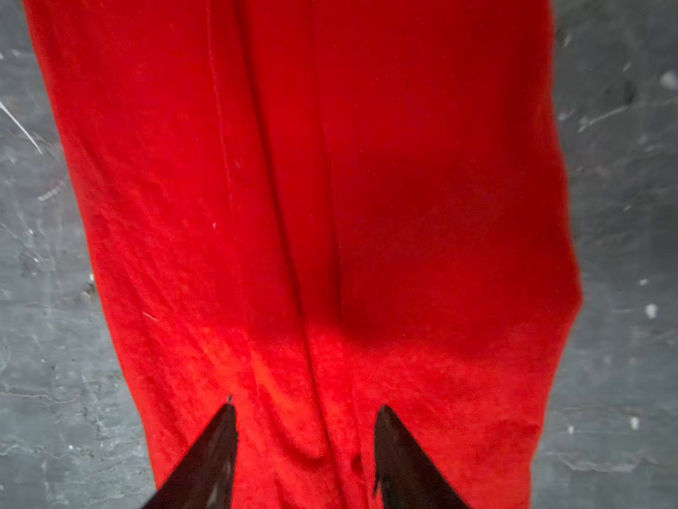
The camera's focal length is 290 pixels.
The cloth at (307, 407) — depth?
A) 11.1 cm
B) 15.5 cm
B
Say the depth of point (398, 305).
A) 10.1 cm
B) 15.4 cm
C) 23.5 cm
D) 6.6 cm
B
depth from camera for point (527, 258)
A) 15.7 cm
B) 8.8 cm
A
What depth does the camera see point (203, 94) at?
A) 20.2 cm
B) 13.8 cm
B
